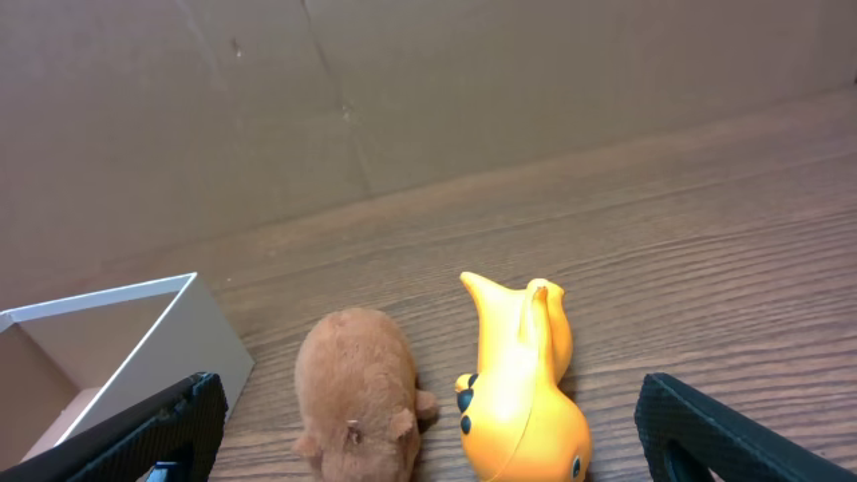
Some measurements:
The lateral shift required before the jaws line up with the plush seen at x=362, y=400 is 1.3 in left.
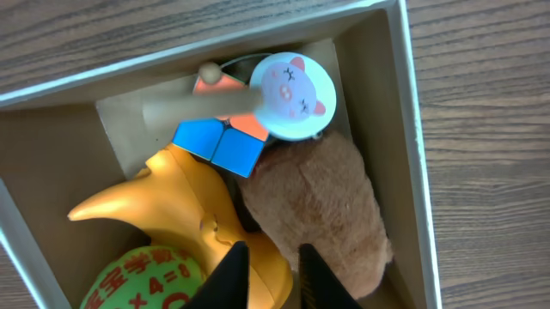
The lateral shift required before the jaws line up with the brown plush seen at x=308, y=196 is 0.7 in right.
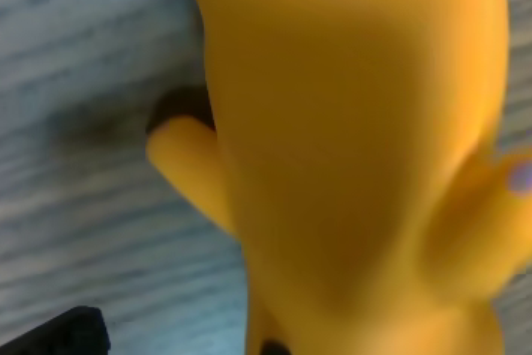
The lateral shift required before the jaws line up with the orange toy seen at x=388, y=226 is 0.4 in right.
